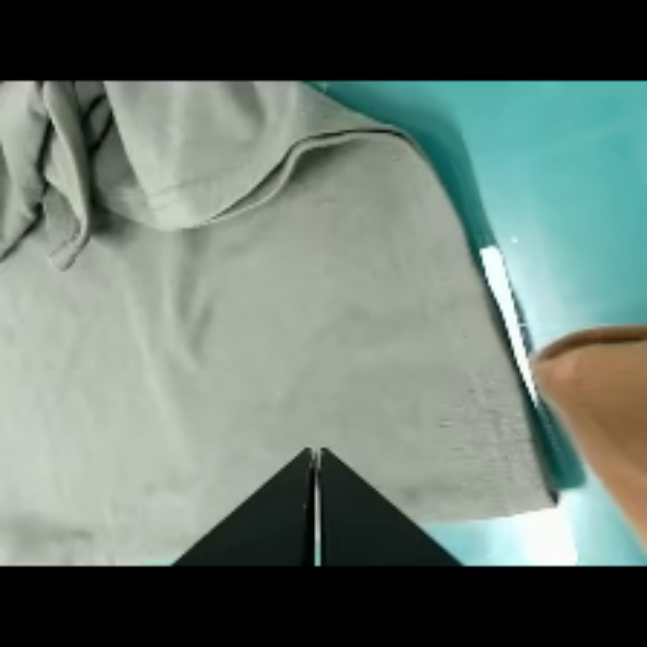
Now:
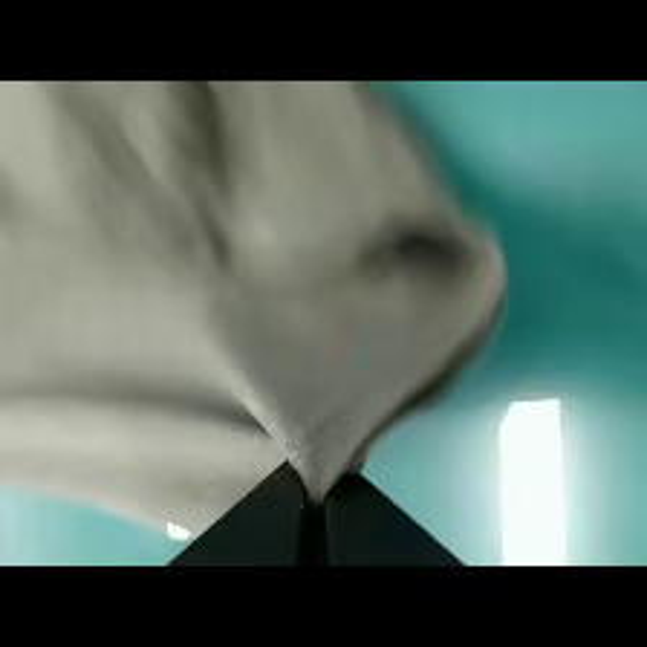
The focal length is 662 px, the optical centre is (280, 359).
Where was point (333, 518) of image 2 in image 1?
on the gripper
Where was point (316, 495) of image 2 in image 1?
on the gripper
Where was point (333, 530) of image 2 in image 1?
on the gripper
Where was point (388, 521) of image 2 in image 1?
on the gripper
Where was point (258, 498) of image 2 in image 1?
on the gripper
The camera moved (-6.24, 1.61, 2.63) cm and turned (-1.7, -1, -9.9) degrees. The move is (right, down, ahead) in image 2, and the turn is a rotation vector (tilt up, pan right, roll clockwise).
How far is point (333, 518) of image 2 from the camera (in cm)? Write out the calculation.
In image 1: it moves with the camera, so can't triangulate
Estimated depth ~ 12.8 cm
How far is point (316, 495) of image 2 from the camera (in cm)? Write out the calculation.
In image 1: it moves with the camera, so can't triangulate
Estimated depth ~ 14.6 cm
